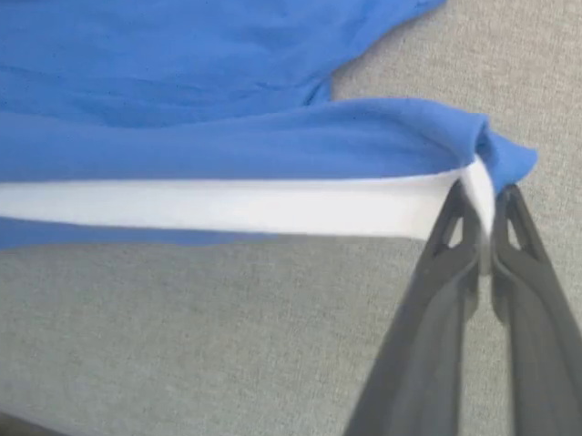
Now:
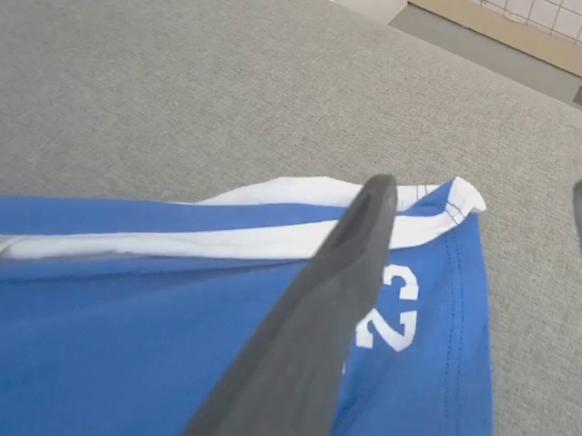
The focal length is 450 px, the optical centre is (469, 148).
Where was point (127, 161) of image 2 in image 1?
out of view
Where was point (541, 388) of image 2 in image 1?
out of view
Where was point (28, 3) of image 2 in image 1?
out of view
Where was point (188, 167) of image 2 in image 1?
out of view
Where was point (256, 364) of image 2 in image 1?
on the gripper
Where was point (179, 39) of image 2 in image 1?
out of view
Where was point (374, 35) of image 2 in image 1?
out of view
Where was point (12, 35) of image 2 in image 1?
out of view
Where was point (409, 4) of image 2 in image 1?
out of view
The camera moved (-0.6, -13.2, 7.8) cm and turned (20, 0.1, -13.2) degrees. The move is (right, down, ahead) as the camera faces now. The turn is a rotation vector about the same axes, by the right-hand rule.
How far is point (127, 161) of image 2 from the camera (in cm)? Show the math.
Match in image 1: out of view, so can't triangulate
Depth by eye ≈ 24.8 cm
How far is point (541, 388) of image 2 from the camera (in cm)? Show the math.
Match in image 1: out of view, so can't triangulate
Depth by eye ≈ 21.4 cm
